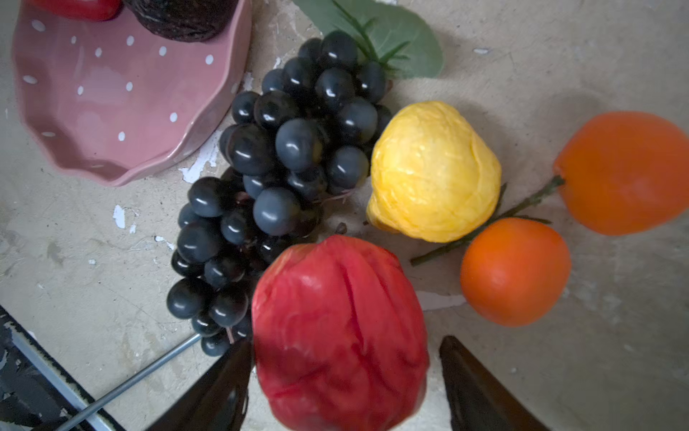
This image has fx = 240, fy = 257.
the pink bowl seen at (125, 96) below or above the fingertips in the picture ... Above.
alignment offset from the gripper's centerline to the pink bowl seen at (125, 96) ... 15.7 centimeters left / 8.2 centimeters up.
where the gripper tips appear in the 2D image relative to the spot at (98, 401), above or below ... Above.
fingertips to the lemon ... 3.2 centimeters right / 6.3 centimeters up / 2.0 centimeters forward.
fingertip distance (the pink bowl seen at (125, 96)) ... 21.7 centimeters.
